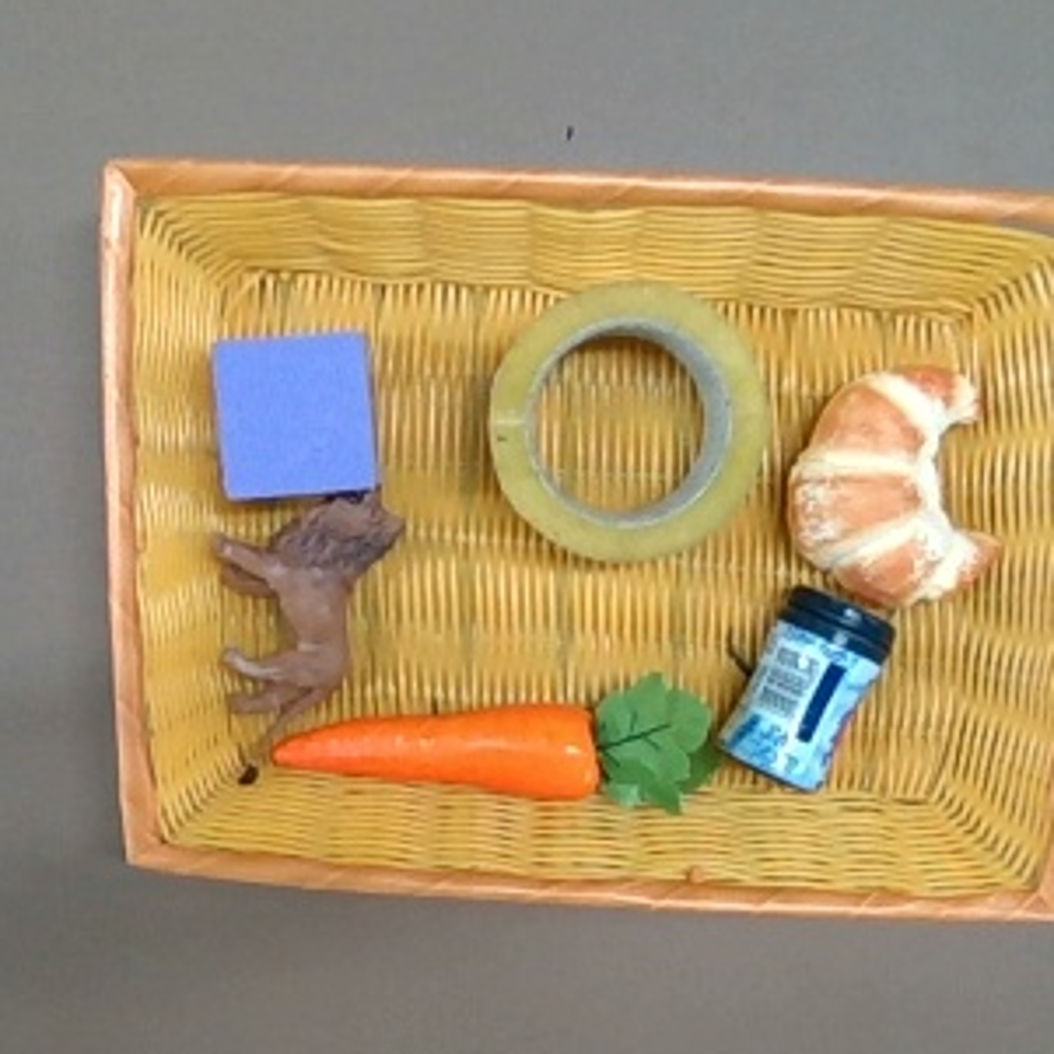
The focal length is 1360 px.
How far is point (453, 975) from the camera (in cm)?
63.0
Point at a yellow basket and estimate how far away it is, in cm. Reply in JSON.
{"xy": [950, 810], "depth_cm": 60.1}
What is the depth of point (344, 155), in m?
0.58
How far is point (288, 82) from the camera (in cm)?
57.4
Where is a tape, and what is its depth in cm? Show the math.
Location: (656, 316)
Edge pixels: (491, 456), (763, 389)
Size in pixels = sqrt((763 - 491)^2 + (456 - 389)^2) = 280 px
Actual size ≈ 11.2 cm
Distance from the camera = focal length * actual size / size in pixels = 1360 * 11.2 / 280 = 54.4 cm
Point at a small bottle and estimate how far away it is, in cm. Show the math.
Location: (828, 653)
Edge pixels: (766, 770), (849, 604)
Size in pixels = sqrt((849 - 766)^2 + (770 - 604)^2) = 186 px
Actual size ≈ 7.7 cm
Distance from the camera = focal length * actual size / size in pixels = 1360 * 7.7 / 186 = 56.3 cm
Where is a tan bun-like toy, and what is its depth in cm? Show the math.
Location: (873, 527)
Edge pixels: (873, 376), (901, 602)
Size in pixels = sqrt((901 - 873)^2 + (602 - 376)^2) = 228 px
Actual size ≈ 9.3 cm
Distance from the camera = focal length * actual size / size in pixels = 1360 * 9.3 / 228 = 55.5 cm
